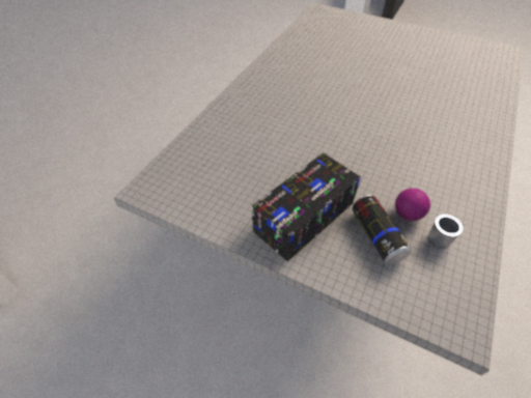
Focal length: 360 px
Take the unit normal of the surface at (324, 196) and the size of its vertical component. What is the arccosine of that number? 0°
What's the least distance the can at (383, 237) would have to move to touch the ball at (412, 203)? 0.028 m
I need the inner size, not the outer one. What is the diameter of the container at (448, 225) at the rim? 0.039 m
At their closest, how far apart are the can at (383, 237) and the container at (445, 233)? 0.061 m
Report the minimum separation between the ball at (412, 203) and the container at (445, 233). 0.021 m
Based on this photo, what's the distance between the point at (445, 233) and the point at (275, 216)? 0.311 m
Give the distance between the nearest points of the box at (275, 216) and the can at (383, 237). 0.012 m
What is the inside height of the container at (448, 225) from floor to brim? 0.047 m
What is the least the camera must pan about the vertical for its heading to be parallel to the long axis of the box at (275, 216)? 45°
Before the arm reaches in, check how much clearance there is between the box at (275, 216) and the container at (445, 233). 0.154 m
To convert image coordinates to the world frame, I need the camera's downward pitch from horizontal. 50°
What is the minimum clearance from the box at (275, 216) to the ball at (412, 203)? 0.078 m
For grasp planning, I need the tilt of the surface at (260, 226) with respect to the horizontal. 90°
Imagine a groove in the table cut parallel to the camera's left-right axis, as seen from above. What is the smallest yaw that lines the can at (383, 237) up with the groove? 71°
